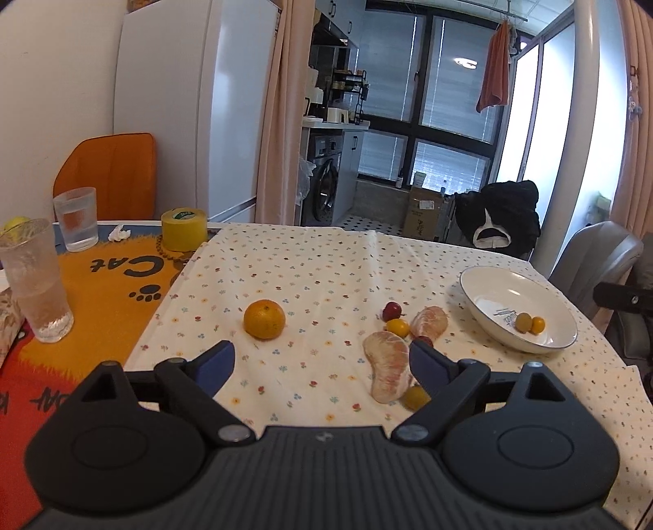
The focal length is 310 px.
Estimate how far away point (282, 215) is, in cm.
137.4
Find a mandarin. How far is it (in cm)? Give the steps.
Location: (264, 319)
Edges: (243, 318), (285, 321)
Size in the image = √((285 − 243)² + (321 − 318)²) = 42 px
Real size ≈ 4.4 cm
Depth = focal length × real size ÷ size in the image = 310 × 4.4 ÷ 42 = 32.5 cm
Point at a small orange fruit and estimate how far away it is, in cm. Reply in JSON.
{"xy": [538, 325], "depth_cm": 35.3}
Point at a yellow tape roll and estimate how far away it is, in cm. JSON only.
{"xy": [183, 229], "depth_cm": 44.1}
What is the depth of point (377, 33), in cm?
226.6
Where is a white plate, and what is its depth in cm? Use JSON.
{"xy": [482, 285], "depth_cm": 43.7}
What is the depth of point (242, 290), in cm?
38.1
